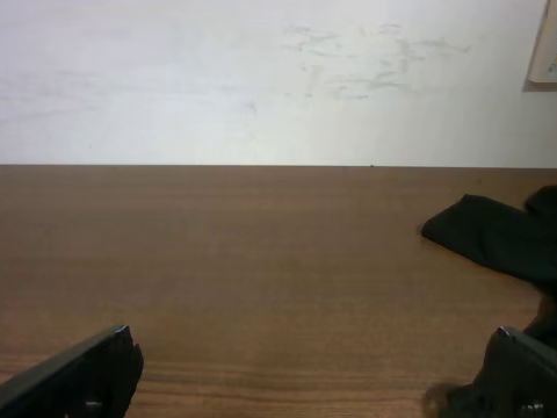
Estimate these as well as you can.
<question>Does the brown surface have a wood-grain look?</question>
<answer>Yes, it does.</answer>
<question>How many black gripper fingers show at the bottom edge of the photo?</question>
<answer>Two black gripper fingers show at the bottom edge.</answer>
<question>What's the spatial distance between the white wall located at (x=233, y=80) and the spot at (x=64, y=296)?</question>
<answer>0.367m</answer>
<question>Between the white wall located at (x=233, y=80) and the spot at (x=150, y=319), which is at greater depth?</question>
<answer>the white wall located at (x=233, y=80)</answer>
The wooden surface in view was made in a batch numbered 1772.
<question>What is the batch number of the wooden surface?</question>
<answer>1772</answer>
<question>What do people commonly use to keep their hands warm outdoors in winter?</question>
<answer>Gloves or mittens</answer>
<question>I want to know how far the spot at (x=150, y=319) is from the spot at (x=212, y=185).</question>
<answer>0.266m</answer>
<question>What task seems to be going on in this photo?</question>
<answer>The gripper may be about to handle the dark cloth-like item on the brown surface, though the task isn't clear.</answer>
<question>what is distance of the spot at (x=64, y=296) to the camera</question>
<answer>0.371m</answer>
